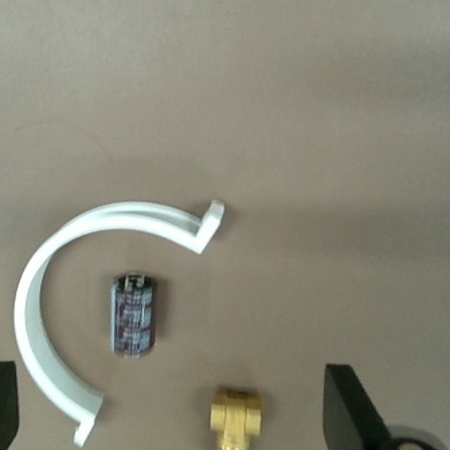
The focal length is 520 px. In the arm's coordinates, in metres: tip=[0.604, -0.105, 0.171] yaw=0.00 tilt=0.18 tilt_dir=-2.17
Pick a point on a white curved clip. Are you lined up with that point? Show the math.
White curved clip: pixel (173, 223)
Going straight down, the gripper lands at: (211, 238)
Error right in the image ≈ -0.023 m
Error up in the image ≈ 0.007 m
Image right, in the arm's axes = (cos(yaw), sin(yaw)) = (cos(0.00), sin(0.00)) = (1.000, 0.000)
Image up, in the arm's axes = (-sin(yaw), cos(yaw)) = (0.000, 1.000)
Move = error right × image right + error up × image up = -0.023 × (1.000, 0.000) + 0.007 × (0.000, 1.000) = (-0.023, 0.007) m
New position = tip + move = (0.604, -0.105) + (-0.023, 0.007) = (0.581, -0.098) m
Length of the move = √((-0.023)² + 0.007²) = 0.024 m
Lined up (within 0.02 m)? 0.024 ≥ 0.02, so no
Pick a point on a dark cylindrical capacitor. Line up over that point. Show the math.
Dark cylindrical capacitor: pixel (135, 323)
Going straight down, the gripper lands at: (211, 238)
Error right in the image ≈ -0.050 m
Error up in the image ≈ -0.057 m
Image right, in the arm's axes = (cos(yaw), sin(yaw)) = (cos(0.00), sin(0.00)) = (1.000, 0.000)
Image up, in the arm's axes = (-sin(yaw), cos(yaw)) = (0.000, 1.000)
Move = error right × image right + error up × image up = -0.050 × (1.000, 0.000) + (-0.057) × (0.000, 1.000) = (-0.050, -0.057) m
New position = tip + move = (0.604, -0.105) + (-0.050, -0.057) = (0.554, -0.162) m
Length of the move = √((-0.050)² + (-0.057)²) = 0.076 m
Already lined up (within 0.02 m)? 0.076 ≥ 0.02, so no
